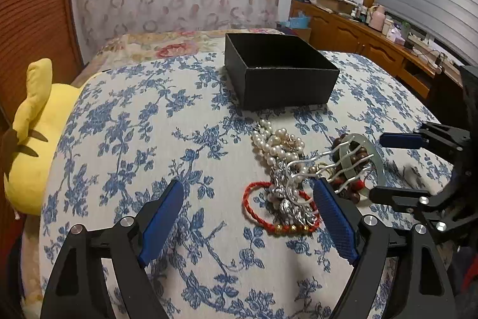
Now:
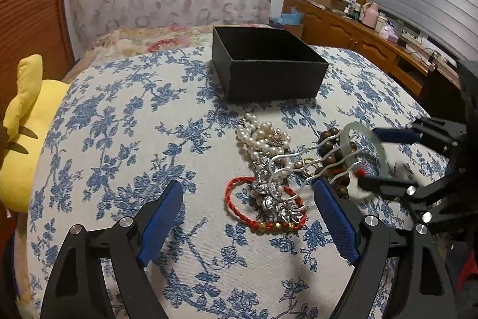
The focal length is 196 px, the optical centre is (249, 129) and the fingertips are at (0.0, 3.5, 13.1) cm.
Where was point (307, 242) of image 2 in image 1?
[321, 243]
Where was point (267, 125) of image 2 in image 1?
[282, 132]
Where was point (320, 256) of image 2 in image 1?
[333, 257]
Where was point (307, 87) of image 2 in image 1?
[318, 93]
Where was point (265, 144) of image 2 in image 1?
[280, 150]
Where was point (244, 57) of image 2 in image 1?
[258, 64]
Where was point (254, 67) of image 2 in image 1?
[268, 74]
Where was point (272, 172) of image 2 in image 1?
[289, 177]
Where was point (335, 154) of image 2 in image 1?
[347, 159]
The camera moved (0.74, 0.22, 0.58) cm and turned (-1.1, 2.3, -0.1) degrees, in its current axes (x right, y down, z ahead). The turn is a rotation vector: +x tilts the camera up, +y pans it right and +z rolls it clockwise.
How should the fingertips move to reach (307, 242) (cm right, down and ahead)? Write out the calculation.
In image 1: (321, 243)
Lens distortion: too large to triangulate
Estimated depth ~ 12.8 cm
Right of the camera ~ 4.5 cm
Down from the camera ~ 8.6 cm
From the fingertips = (right, down, depth) - fingertips = (4.5, 8.6, 12.8) - (0.0, 3.5, 13.1) = (4.5, 5.1, -0.3) cm
Would closing now pinch that exact spot? no
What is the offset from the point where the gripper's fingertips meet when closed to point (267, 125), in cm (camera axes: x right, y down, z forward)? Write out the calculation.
In image 1: (282, 132)
Lens distortion: small
Without the rotation = (282, 132) rotated by (1.1, -2.3, 0.1) degrees = (274, 128)
Shift in x = 274 - 267 = 7 px, too small to triangulate
Estimated depth ~ 18.6 cm
Right of the camera = (x - centre x) * depth / focal length = (267 - 249) * 18.6 / 196 = 1.7 cm
Down from the camera = (y - centre y) * depth / focal length = (125 - 129) * 18.6 / 196 = -0.4 cm
From the fingertips = (right, down, depth) - fingertips = (1.7, -0.4, 18.6) - (0.0, 3.5, 13.1) = (1.7, -3.9, 5.5) cm
Would closing now pinch that exact spot? no
